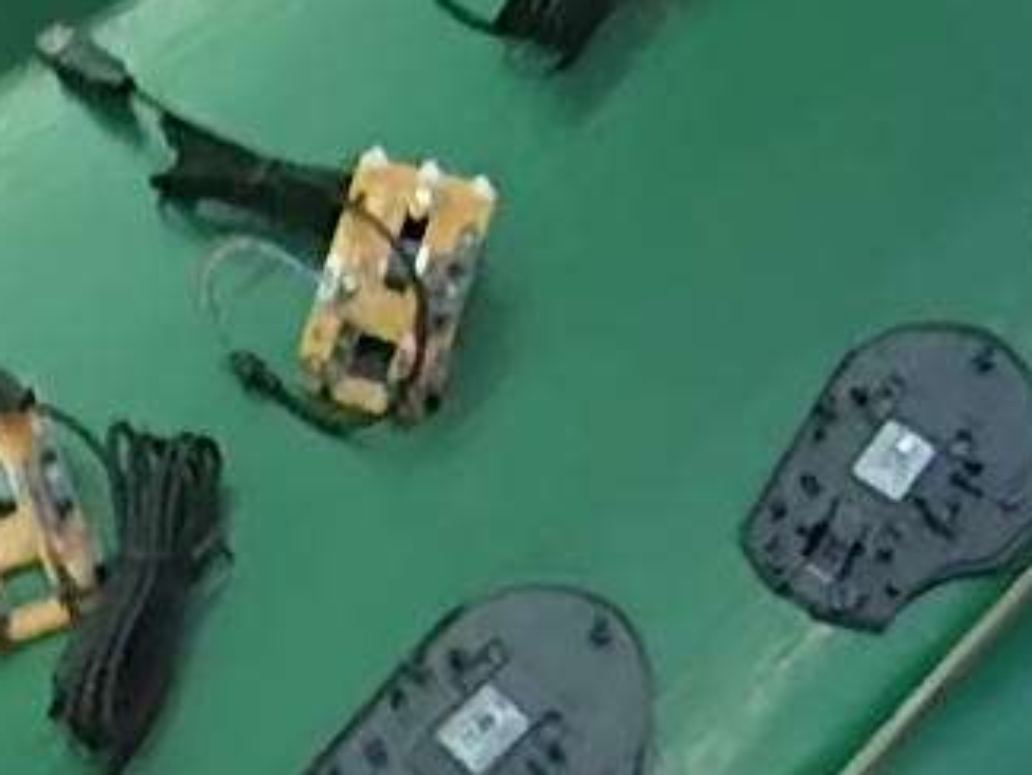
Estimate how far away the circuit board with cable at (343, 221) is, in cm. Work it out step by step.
Endpoints: (37, 57), (494, 219)
True size ≈ 15.5 cm
Apparent size = √((494 − 37)² + (219 − 57)²) = 485 px
Focal length ≈ 1860 px
Distance = focal length × true size ÷ apparent size = 1860 × 15.5 ÷ 485 = 59.4 cm
